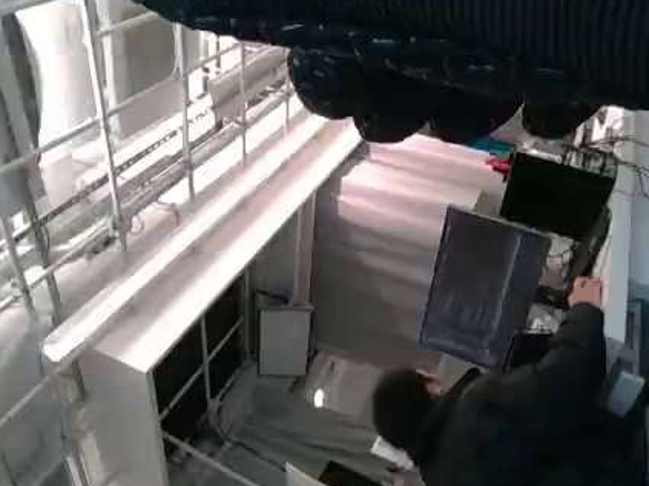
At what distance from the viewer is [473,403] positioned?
50.71 inches

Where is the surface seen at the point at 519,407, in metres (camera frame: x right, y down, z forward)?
(0.391, 0.329, 1.225)

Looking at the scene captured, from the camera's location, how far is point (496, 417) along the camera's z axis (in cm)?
124.3

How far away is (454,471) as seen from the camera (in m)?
1.275

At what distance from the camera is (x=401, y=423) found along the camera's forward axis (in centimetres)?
144.9

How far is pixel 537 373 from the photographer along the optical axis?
1231 millimetres

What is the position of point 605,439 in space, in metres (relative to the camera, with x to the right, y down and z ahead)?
(0.581, 0.407, 1.249)

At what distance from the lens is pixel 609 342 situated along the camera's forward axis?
1263mm

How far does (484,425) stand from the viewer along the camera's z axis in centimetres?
125.2

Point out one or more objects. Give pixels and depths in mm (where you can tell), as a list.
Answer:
- person (514,440): 1221 mm
- monitor (482,285)

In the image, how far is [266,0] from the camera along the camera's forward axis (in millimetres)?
73
